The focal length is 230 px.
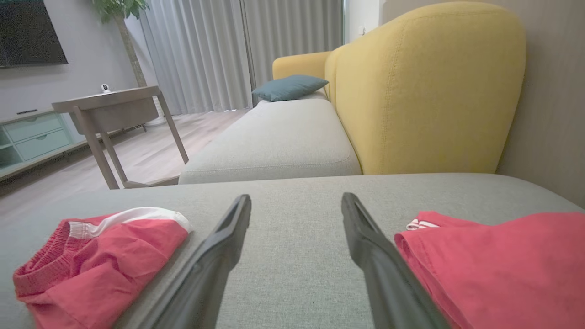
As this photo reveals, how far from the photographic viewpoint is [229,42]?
3.327 m

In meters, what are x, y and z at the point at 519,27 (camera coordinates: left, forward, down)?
(-0.442, 0.407, -0.303)

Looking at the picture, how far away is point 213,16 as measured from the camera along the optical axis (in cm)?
319.8

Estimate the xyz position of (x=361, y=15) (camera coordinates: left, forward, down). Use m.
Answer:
(-0.635, 2.050, -1.553)

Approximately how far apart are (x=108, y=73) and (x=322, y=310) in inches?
147.58

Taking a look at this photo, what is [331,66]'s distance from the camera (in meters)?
1.640

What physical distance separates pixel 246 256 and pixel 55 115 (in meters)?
2.632

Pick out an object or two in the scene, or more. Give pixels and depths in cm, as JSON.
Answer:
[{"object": "wooden side table", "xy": [110, 107], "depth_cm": 94.2}, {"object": "teal pillow", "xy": [290, 87], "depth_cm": 164.2}]

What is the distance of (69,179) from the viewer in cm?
165.6

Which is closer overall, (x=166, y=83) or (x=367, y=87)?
(x=367, y=87)

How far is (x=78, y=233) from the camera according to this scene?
26.8cm

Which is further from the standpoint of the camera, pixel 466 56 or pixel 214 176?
pixel 214 176

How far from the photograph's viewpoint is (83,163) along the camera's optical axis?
6.529 feet

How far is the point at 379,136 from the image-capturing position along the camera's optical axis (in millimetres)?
548

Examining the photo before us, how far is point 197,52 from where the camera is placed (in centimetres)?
344.6

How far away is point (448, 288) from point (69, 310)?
32.1 cm

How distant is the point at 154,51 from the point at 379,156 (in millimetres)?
4283

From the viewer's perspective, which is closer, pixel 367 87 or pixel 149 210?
pixel 149 210
